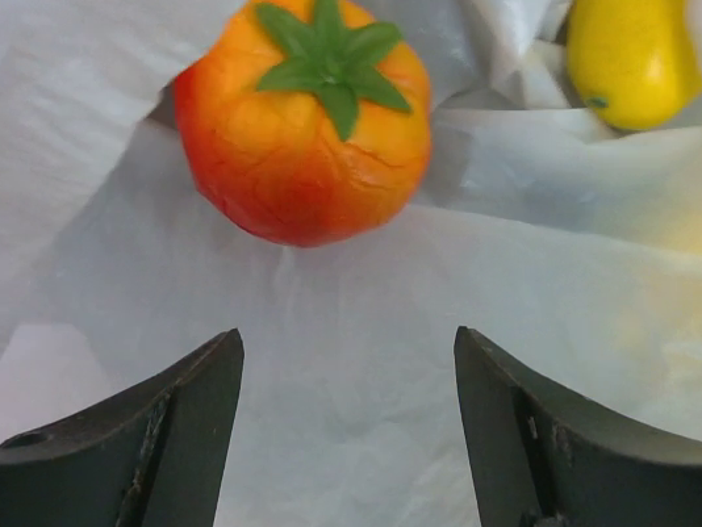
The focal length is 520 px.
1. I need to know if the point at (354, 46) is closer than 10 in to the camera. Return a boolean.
true
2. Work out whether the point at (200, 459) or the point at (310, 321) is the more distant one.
Of the point at (200, 459) and the point at (310, 321), the more distant from the viewpoint is the point at (310, 321).
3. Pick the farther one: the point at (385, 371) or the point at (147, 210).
In this photo, of the point at (385, 371) and the point at (147, 210), the more distant one is the point at (385, 371).
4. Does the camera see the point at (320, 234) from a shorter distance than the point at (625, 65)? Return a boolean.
true
